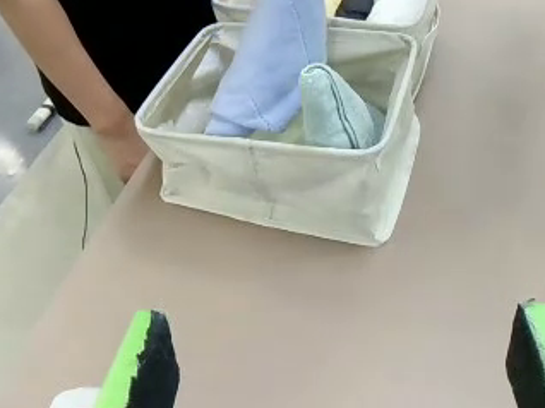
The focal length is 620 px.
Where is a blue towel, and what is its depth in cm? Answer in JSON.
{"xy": [257, 96], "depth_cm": 62.2}
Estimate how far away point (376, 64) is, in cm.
75.4
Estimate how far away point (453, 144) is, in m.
0.775
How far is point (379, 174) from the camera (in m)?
0.610
